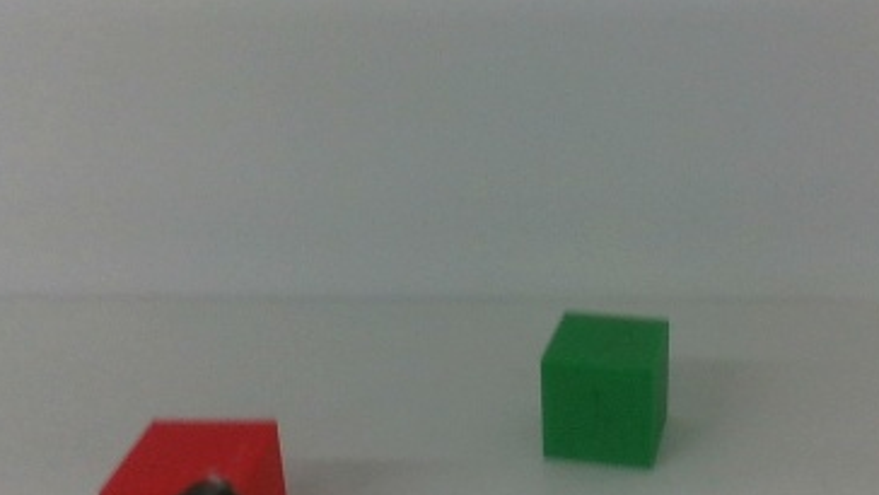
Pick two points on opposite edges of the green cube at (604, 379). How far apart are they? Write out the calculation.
Actual span ≈ 6.9 cm
Edges: (604, 315), (604, 464)
Span in the image = 464 - 315 = 149 px
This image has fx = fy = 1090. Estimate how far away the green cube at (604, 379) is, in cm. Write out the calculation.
Distance = focal length * actual span / span in the image = 1090 * 6.9 / 149 = 50.5 cm
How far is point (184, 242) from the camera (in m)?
0.66
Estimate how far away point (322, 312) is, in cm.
62.2
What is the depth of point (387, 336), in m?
0.60
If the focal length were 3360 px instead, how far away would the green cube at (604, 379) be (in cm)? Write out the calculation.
Distance = focal length * actual span / span in the image = 3360 * 6.9 / 149 = 155.6 cm
